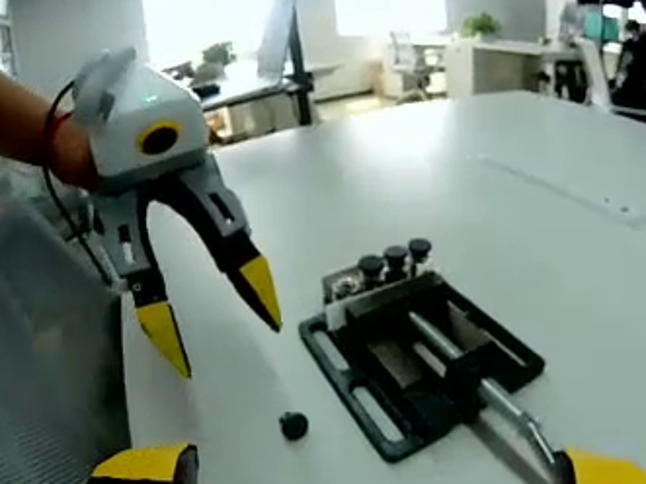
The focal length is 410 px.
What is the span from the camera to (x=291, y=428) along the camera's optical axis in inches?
9.80

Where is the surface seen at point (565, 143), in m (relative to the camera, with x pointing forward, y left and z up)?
(0.659, -0.442, 0.187)

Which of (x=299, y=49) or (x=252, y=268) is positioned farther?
(x=299, y=49)

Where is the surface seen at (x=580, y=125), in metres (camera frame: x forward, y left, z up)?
(0.749, -0.550, 0.258)

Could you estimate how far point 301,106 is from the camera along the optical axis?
113.7cm

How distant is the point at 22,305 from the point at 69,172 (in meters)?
0.14

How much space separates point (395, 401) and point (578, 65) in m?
3.56

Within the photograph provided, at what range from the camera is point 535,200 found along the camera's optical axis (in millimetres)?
479

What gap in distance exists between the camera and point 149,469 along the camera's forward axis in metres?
0.12

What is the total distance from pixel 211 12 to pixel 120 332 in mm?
4190

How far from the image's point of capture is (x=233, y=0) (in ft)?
12.04

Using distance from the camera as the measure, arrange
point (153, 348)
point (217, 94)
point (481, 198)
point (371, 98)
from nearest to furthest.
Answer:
point (153, 348)
point (481, 198)
point (217, 94)
point (371, 98)

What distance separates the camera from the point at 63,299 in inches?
14.20

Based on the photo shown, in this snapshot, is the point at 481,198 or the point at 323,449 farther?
the point at 481,198

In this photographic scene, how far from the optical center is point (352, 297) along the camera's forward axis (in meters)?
0.30

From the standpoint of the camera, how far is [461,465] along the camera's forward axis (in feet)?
0.69

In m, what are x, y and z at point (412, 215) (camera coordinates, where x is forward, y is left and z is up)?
(0.485, -0.106, 0.031)

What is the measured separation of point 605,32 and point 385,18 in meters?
2.49

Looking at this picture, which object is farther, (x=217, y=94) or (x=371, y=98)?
(x=371, y=98)

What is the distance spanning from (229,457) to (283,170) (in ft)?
1.70

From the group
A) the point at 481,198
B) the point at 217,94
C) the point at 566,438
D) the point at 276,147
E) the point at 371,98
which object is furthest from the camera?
the point at 371,98

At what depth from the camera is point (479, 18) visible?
3.27 m

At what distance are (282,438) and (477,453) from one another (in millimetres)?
125
